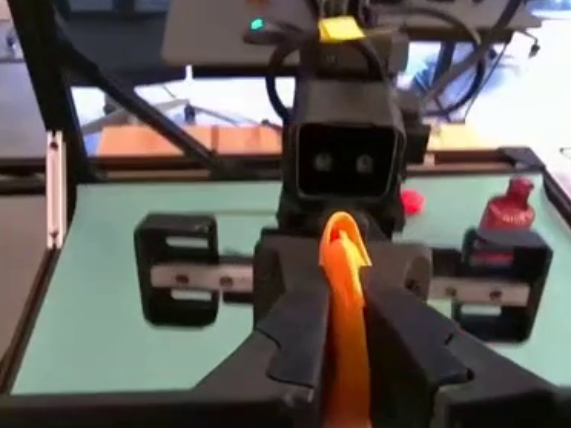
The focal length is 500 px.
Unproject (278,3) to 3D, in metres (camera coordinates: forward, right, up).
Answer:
(1.229, -0.016, 0.525)

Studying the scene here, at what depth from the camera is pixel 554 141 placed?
259.4 cm

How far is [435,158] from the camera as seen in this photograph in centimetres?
83.9

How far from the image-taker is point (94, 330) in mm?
567

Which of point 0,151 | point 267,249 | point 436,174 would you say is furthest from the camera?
point 0,151

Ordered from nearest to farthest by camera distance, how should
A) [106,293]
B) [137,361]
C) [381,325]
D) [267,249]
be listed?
[381,325] < [267,249] < [137,361] < [106,293]

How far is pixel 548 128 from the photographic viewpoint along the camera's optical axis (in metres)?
2.69

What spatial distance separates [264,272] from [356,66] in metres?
0.12

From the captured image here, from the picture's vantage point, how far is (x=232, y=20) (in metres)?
1.13

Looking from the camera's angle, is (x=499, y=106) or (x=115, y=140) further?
(x=499, y=106)

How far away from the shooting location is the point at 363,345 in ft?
0.29

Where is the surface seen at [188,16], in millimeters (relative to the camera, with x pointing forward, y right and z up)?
(1145, -224, 457)

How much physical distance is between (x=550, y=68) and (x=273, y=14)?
287.4 cm

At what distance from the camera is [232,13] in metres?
1.17

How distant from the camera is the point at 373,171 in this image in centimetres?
22.2

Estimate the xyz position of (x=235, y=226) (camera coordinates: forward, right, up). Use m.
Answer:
(0.696, -0.068, -0.017)

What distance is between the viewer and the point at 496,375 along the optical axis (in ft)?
0.20

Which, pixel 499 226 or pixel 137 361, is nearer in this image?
pixel 137 361

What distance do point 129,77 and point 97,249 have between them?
124.3cm

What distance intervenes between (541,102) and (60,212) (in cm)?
299.3

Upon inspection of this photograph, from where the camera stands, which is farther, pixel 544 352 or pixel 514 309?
pixel 544 352

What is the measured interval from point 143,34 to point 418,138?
6.415ft

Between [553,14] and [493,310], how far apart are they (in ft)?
14.60
